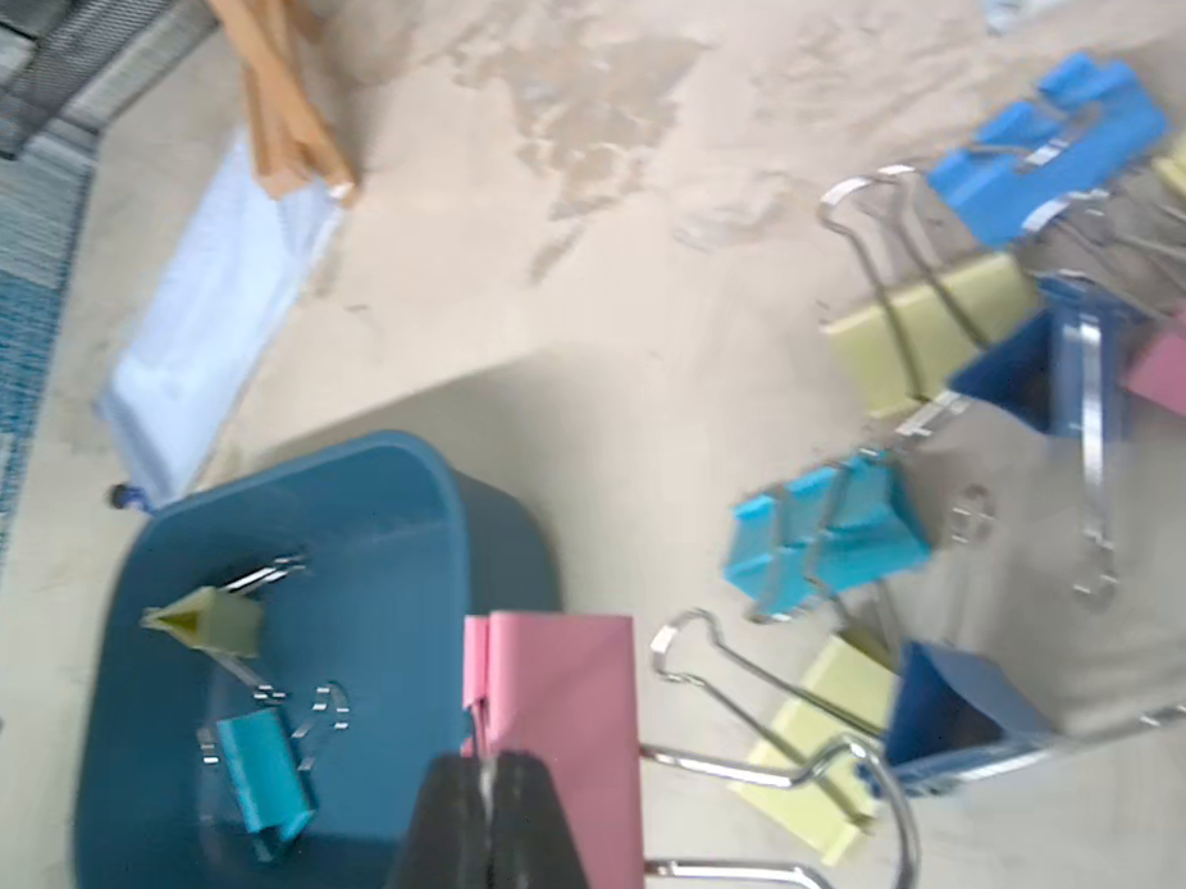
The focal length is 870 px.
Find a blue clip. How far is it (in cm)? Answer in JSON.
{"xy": [1068, 138], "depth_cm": 22.8}
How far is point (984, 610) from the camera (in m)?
0.229
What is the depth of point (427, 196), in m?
0.459
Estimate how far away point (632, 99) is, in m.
0.375
